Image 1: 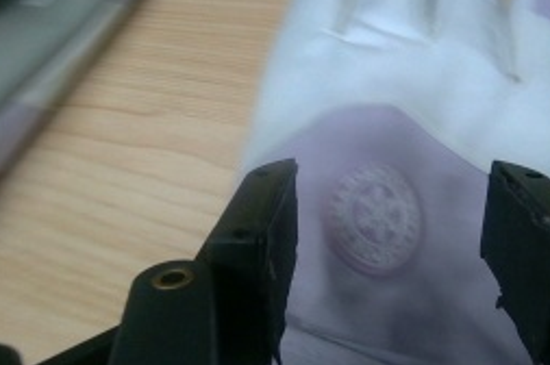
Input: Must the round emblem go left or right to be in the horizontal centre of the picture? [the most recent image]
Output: Left
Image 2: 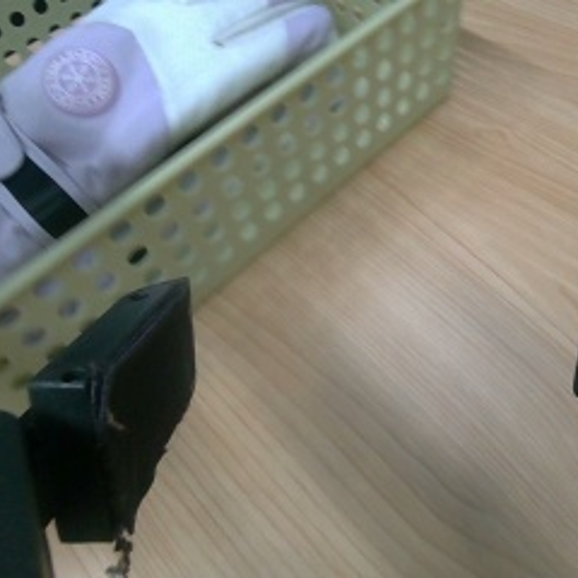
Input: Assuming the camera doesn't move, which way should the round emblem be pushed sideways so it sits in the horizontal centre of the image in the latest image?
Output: Right
